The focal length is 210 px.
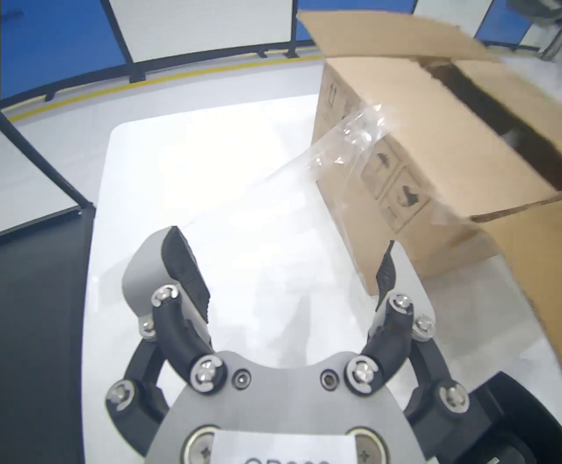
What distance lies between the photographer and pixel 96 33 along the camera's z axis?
1381 mm

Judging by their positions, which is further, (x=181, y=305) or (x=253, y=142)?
(x=253, y=142)

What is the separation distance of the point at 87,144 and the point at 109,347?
1.68m

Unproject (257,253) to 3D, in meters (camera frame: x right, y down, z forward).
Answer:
(-0.036, 0.028, 0.277)

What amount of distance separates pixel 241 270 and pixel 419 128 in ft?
0.76

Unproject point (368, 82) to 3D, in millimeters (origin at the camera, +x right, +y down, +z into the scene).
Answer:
(80, -145, 197)

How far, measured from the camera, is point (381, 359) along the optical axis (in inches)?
2.55

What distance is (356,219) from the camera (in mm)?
242

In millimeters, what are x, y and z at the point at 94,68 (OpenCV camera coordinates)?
(-1555, -1329, 1544)

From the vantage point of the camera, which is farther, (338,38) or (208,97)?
(208,97)

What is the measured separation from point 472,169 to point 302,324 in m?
0.21

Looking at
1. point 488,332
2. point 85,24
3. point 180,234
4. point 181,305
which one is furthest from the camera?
point 85,24

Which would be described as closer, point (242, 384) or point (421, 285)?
point (242, 384)

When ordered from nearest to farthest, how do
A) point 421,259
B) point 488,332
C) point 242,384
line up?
point 242,384, point 421,259, point 488,332

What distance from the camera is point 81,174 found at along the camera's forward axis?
3.756ft

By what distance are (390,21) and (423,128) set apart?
28.1 cm

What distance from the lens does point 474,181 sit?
0.436 feet

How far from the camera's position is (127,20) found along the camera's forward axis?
4.624ft

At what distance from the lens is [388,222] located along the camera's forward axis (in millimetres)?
185

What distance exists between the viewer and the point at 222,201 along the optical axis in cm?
31.8

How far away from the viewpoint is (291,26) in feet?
6.08

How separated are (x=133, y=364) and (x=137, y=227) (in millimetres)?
275

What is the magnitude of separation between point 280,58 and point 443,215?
2.48 metres
